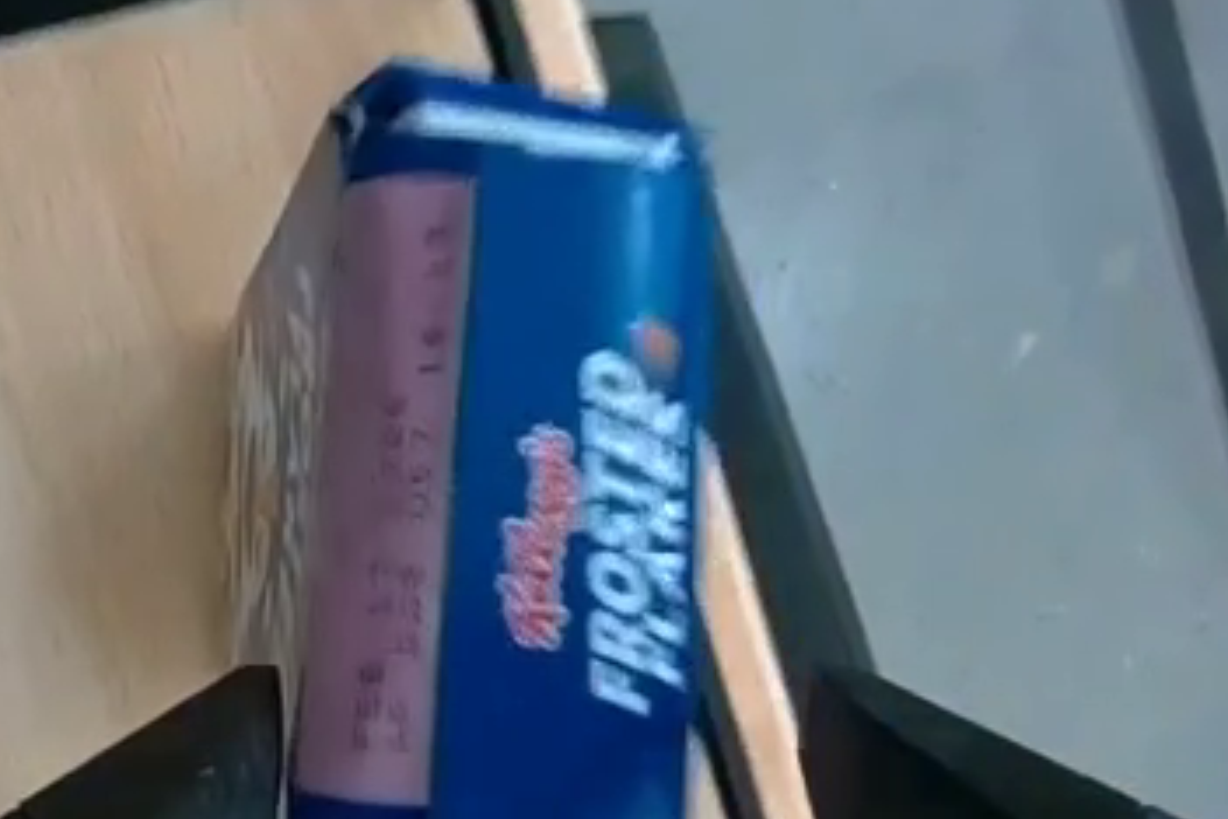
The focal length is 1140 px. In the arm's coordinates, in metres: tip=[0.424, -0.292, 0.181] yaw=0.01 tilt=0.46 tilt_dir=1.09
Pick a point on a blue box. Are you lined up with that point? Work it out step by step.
Blue box: at (474, 323)
Where the gripper would land: (573, 733)
Offset right in the picture ~ -0.012 m
Offset up in the picture ~ 0.037 m
Picture right, in the arm's axes = (cos(yaw), sin(yaw)) = (cos(0.01), sin(0.01)) = (1.000, 0.010)
Picture up, in the arm's axes = (-sin(yaw), cos(yaw)) = (-0.010, 1.000)
Move = offset right * picture right + offset up * picture up = -0.012 * (1.000, 0.010) + 0.037 * (-0.010, 1.000) = (-0.012, 0.037) m
Target = tip + move = (0.424, -0.292) + (-0.012, 0.037) = (0.412, -0.255) m
Length of the move = sqrt((-0.012)**2 + 0.037**2) = 0.039 m
Lined up (within 0.02 m)? 0.039 >= 0.02, so no
